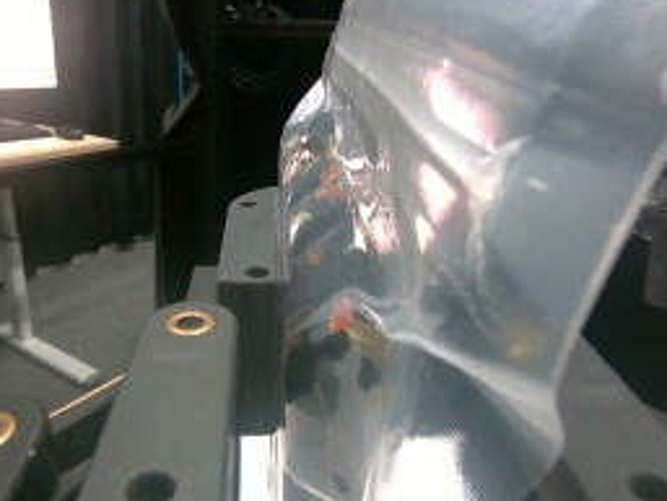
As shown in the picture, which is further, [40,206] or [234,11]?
[40,206]

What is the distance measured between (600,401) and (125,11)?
2520 mm

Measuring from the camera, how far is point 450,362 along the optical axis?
0.219 feet

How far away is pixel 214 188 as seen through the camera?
4.860 ft

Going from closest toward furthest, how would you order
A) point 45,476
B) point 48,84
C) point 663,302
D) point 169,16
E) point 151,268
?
point 45,476, point 663,302, point 169,16, point 48,84, point 151,268

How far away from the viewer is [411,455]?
72 mm

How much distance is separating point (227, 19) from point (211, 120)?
248 millimetres

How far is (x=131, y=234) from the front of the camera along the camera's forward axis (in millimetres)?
2593

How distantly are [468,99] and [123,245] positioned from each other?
2703 mm

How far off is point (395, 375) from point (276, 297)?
24 millimetres

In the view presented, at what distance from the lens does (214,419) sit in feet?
0.195

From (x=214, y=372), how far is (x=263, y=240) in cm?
3.7

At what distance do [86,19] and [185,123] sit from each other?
0.996 meters

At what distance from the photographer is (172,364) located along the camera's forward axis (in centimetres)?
6.7

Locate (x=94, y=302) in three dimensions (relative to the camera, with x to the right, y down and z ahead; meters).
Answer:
(-0.921, 0.200, 2.092)

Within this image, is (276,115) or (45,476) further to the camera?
(276,115)

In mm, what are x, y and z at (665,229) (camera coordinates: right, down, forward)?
(193, -12, 344)

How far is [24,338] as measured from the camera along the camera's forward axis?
176.0 centimetres

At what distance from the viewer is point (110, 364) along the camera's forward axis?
1.699 meters

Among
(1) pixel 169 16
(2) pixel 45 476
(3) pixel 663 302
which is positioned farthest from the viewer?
(1) pixel 169 16

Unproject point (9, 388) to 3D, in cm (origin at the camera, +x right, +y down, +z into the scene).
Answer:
(-96.6, 41.0, 158.8)

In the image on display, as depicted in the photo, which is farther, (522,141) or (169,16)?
(169,16)

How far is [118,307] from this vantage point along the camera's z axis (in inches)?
81.13
